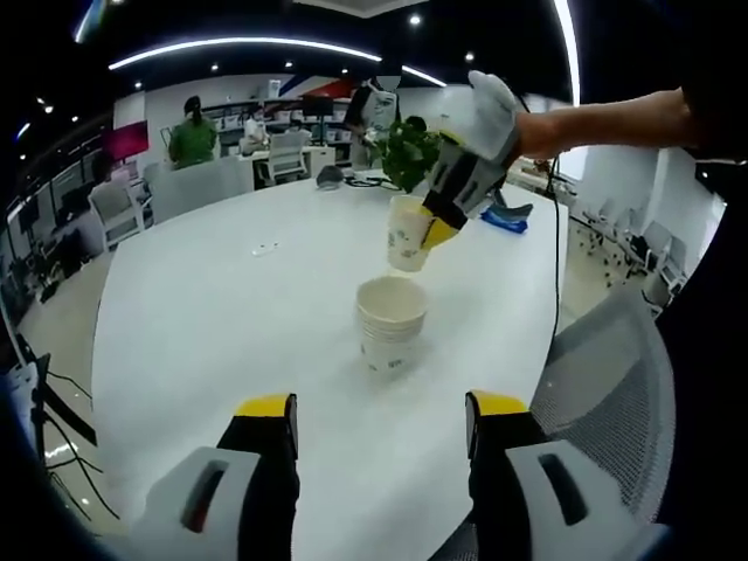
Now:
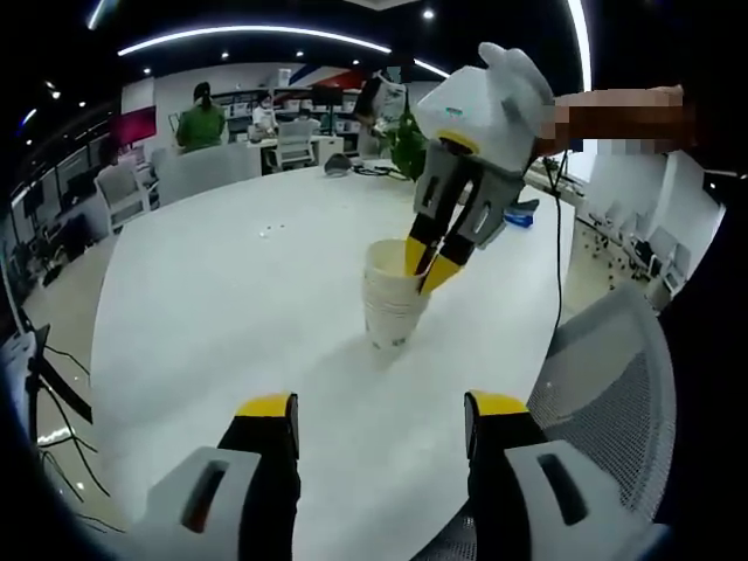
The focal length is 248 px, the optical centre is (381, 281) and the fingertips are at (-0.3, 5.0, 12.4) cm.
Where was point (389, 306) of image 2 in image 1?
[386, 332]
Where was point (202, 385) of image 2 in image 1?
[202, 403]
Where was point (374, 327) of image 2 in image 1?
[370, 350]
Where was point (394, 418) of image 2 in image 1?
[393, 433]
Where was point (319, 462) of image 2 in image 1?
[321, 474]
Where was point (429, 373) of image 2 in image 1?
[427, 388]
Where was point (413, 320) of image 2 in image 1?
[409, 342]
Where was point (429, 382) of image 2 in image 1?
[428, 397]
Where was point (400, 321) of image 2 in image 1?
[395, 345]
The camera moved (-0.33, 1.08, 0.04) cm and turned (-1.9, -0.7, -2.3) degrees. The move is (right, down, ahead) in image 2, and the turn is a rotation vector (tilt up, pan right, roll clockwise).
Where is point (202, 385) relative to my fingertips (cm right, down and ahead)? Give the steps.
Match in image 1: (202, 403)
Lens distortion: too large to triangulate
Estimated depth ≈ 22.9 cm
Right of the camera ≈ -22.2 cm
Down from the camera ≈ 12.9 cm
Offset = (right, down, depth) - fingertips = (-22.2, 12.9, 22.9) - (-0.3, 5.0, 12.4) = (-21.9, 7.9, 10.5) cm
Between the fingers? no
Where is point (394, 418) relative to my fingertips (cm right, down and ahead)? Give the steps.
Match in image 1: (393, 433)
Lens distortion: too large to triangulate
Estimated depth ≈ 23.7 cm
Right of the camera ≈ 1.4 cm
Down from the camera ≈ 14.8 cm
Offset = (right, down, depth) - fingertips = (1.4, 14.8, 23.7) - (-0.3, 5.0, 12.4) = (1.7, 9.8, 11.3) cm
Between the fingers? no
